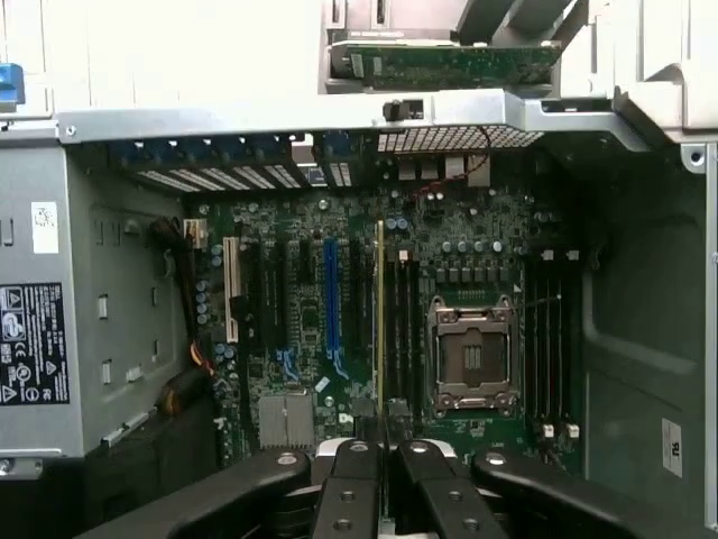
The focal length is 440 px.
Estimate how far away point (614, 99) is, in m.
0.227
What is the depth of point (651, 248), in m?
0.280
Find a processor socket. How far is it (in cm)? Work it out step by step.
Pixel: (472, 364)
Opposite edges: (472, 307), (472, 408)
Apparent span = 408 - 307 = 101 px
Actual span ~ 8.4 cm
Depth = focal length * actual span / apparent span = 440 * 8.4 / 101 = 36.6 cm
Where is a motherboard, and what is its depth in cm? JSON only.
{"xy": [427, 300], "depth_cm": 36.7}
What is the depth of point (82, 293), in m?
0.235
